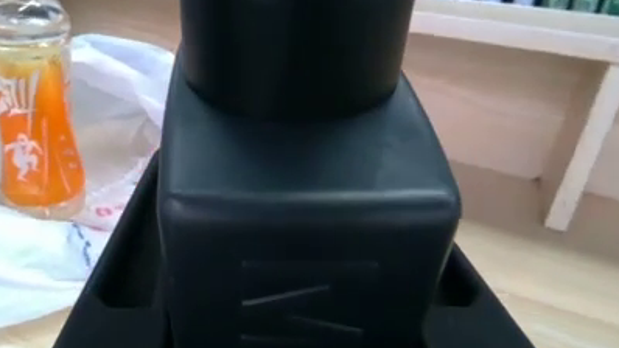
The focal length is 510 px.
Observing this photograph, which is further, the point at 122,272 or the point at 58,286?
the point at 58,286

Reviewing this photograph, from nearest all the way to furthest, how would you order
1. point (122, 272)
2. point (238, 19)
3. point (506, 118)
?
point (238, 19), point (122, 272), point (506, 118)

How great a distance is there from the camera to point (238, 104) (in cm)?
6.7

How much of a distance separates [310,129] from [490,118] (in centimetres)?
55.4

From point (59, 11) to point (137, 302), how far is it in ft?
1.142

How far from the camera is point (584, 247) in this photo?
48.6 cm

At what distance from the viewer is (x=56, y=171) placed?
1.282 feet

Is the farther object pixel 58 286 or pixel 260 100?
pixel 58 286

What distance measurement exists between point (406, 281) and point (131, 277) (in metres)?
0.046

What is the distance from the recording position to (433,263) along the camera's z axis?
65mm

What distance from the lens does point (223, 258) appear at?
0.201 feet

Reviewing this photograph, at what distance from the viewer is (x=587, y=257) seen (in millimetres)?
474

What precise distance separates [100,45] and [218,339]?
0.461 meters

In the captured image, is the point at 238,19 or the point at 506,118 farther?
the point at 506,118

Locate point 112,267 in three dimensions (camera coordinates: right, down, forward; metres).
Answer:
(-0.033, 0.016, 0.082)

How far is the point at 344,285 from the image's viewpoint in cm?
6.4

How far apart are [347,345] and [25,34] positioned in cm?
35.4

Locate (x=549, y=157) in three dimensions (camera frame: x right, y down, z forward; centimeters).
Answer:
(24.5, -1.6, 56.7)

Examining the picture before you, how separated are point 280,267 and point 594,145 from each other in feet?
1.545

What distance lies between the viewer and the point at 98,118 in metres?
0.522

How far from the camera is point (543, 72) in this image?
1.780ft

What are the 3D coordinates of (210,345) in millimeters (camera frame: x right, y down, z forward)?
(-14, 24, 69)

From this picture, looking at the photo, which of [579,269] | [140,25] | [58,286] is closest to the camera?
[58,286]
